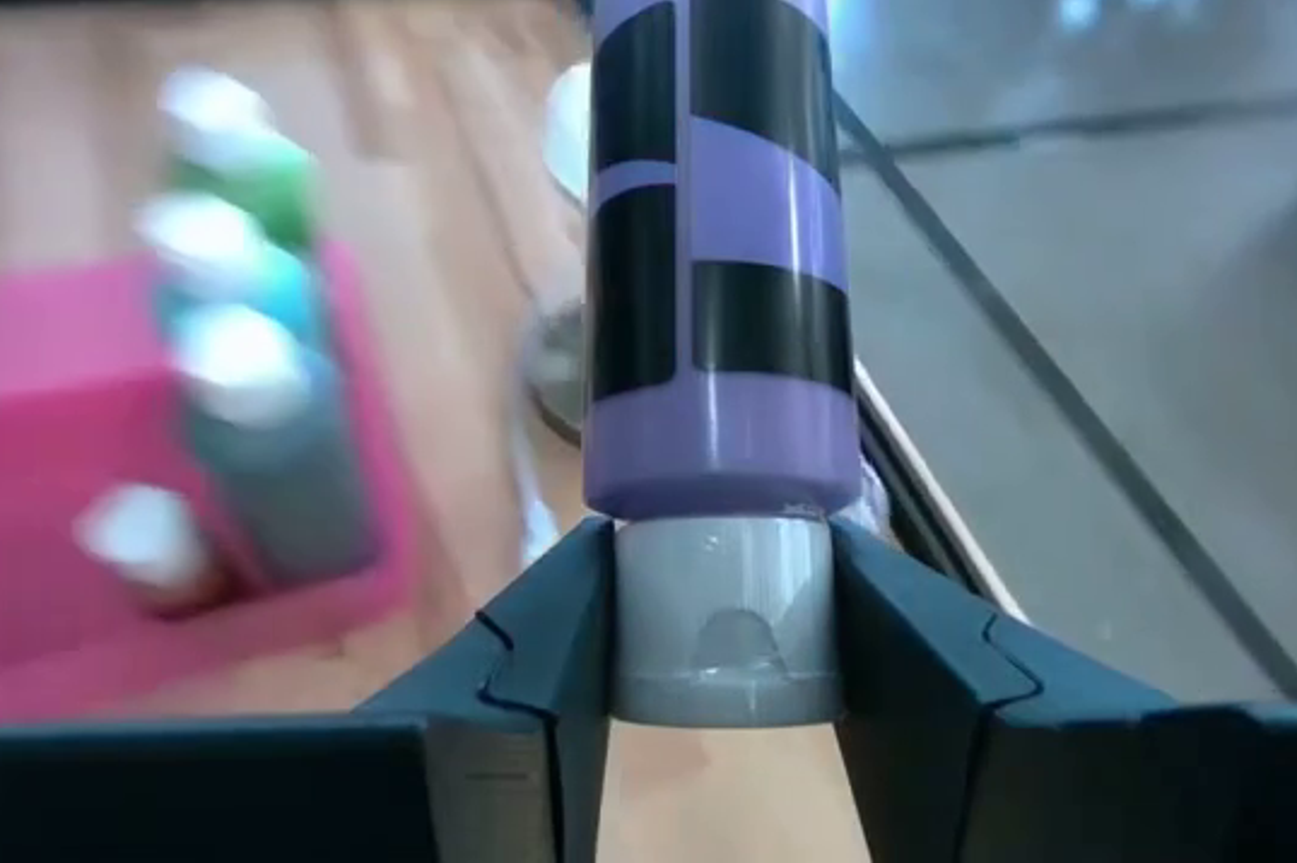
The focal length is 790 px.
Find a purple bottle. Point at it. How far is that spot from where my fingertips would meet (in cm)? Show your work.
Where the fingertips would meet: at (730, 557), depth ≈ 10.9 cm
Purple bottle: at (719, 430), depth ≈ 8.1 cm
Forward = object depth − fingertip depth = 8.1 − 10.9 = -2.8 cm
Right of the fingertips ≈ -0.4 cm
Down from the fingertips ≈ -1.8 cm
Distance = √(forward² + right² + down²) = √((-2.8)² + (-0.4)² + (-1.8)²) = 3.4 cm
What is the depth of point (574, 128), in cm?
29.7
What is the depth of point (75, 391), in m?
0.383
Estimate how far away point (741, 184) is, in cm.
8.8
